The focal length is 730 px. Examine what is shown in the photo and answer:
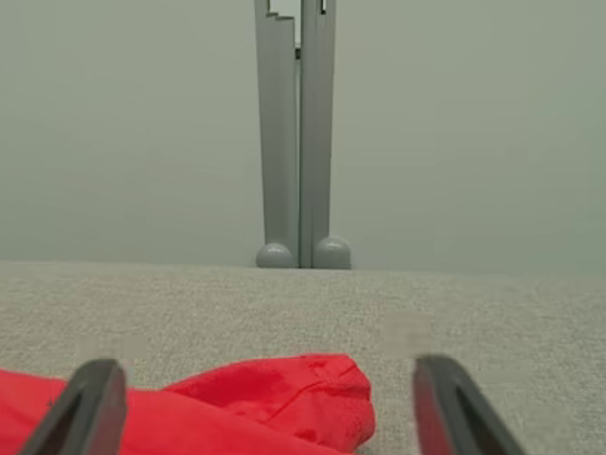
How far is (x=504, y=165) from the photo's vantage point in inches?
28.51

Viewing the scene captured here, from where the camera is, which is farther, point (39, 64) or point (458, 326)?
point (39, 64)

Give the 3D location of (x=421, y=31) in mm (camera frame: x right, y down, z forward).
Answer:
(101, -165, 689)

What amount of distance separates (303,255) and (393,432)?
48.7 centimetres

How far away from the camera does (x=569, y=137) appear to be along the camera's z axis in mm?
714

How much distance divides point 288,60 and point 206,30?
3.03 inches

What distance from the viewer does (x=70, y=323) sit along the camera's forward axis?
361 millimetres

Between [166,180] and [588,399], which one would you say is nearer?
[588,399]

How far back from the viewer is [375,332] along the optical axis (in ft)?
1.173

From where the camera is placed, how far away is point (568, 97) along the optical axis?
70.2 centimetres

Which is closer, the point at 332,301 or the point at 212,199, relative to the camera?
the point at 332,301

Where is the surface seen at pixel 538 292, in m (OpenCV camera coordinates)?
(0.127, 0.036, 0.406)

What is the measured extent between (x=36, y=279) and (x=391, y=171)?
40.2cm

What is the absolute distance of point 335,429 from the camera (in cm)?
24.7

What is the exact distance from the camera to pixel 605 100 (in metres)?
0.702

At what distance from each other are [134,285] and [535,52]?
1.454 ft

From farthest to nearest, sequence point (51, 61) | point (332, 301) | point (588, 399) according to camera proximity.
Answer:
point (51, 61), point (332, 301), point (588, 399)

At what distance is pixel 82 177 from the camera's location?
29.16 inches

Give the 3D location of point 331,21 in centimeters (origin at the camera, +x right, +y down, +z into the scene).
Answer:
(2.3, -17.5, 68.9)

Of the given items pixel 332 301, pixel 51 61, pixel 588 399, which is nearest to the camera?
pixel 588 399

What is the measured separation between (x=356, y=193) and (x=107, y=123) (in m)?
0.249

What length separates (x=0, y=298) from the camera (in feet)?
1.278
